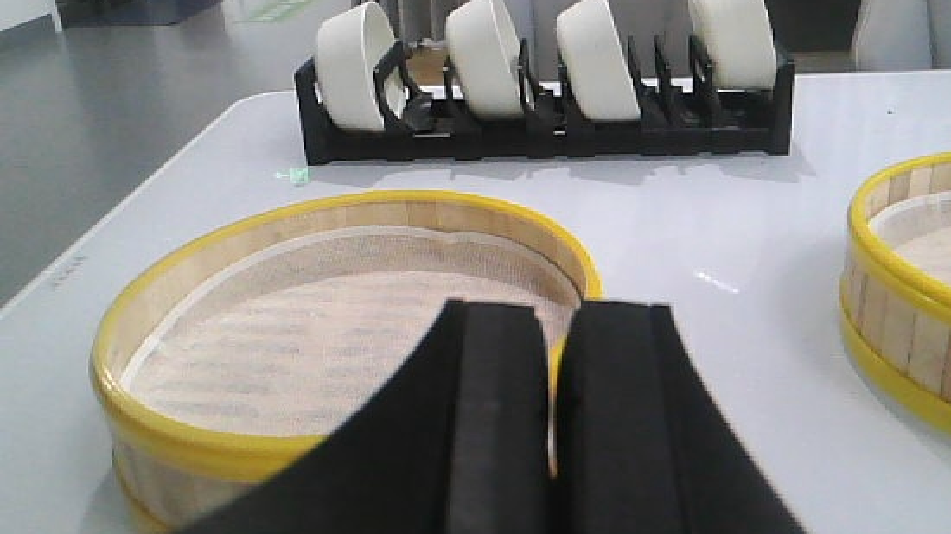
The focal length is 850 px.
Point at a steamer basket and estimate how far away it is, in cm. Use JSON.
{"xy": [251, 296], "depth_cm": 45.9}
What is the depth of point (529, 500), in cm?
7.7
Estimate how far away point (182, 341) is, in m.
0.422
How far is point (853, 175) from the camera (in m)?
0.656
